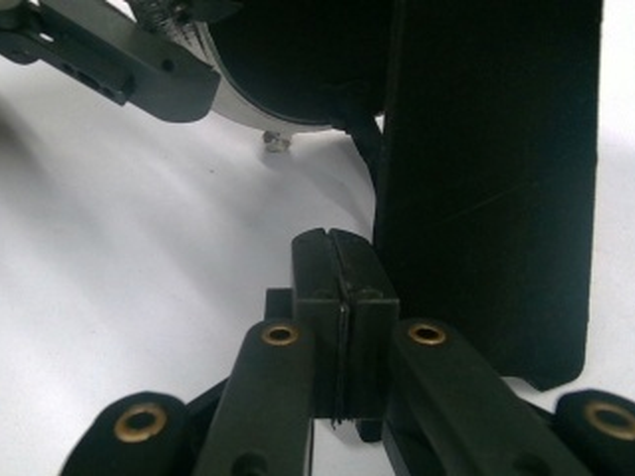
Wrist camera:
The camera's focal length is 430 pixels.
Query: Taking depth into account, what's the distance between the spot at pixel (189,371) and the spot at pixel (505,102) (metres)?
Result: Estimated: 0.110 metres.
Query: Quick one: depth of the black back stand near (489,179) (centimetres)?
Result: Roughly 8.9 centimetres from the viewpoint.
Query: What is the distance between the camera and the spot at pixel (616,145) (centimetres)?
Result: Maybe 18.6 centimetres.
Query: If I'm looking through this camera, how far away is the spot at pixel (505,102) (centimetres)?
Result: Roughly 8.6 centimetres.
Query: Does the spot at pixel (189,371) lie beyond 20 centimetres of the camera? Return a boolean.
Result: false
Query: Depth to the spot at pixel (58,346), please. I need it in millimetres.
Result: Around 132 millimetres.
